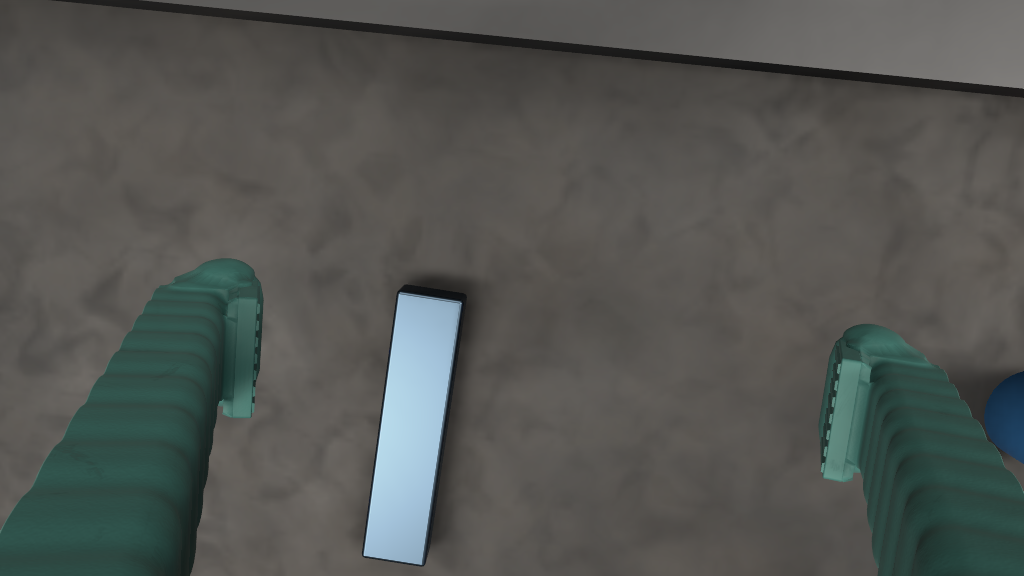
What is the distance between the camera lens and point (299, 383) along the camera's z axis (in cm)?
45.0

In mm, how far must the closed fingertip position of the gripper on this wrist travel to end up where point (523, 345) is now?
142

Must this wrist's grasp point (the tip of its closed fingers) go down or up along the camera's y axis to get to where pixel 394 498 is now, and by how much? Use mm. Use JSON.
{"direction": "down", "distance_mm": 81}

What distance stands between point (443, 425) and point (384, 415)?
3.0cm

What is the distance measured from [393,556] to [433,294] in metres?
0.136

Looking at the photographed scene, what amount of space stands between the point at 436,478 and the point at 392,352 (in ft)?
0.222

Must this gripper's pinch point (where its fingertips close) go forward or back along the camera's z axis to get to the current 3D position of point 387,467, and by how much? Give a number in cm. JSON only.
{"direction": "forward", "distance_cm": 13.1}

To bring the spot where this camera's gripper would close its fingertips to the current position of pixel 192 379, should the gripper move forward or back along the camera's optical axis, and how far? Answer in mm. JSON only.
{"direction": "back", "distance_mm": 116}

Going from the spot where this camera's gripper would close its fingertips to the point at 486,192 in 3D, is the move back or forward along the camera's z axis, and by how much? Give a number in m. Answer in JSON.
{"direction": "forward", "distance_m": 0.130}

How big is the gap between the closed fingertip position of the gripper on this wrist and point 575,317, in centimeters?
14.1

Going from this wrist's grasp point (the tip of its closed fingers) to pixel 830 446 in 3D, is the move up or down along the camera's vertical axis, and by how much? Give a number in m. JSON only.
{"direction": "down", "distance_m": 0.024}

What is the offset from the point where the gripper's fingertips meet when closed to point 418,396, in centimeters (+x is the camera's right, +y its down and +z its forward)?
(-5.6, 2.9, 12.5)

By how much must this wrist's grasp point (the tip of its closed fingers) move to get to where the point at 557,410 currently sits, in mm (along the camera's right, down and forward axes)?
(13, 39, 147)

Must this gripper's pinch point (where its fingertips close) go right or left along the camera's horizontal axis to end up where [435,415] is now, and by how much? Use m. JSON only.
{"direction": "left", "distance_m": 0.048}

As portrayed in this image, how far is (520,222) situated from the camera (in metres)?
0.434

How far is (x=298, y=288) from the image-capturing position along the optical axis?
443 millimetres

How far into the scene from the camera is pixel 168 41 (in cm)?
42.5

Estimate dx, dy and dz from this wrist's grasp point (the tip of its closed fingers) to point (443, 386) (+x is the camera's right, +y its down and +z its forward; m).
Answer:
(-0.044, 0.024, 0.124)

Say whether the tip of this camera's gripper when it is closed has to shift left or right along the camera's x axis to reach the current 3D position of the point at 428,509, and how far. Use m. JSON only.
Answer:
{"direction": "left", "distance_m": 0.052}

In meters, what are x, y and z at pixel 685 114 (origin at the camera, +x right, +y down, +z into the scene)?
(0.085, -0.085, 0.423)
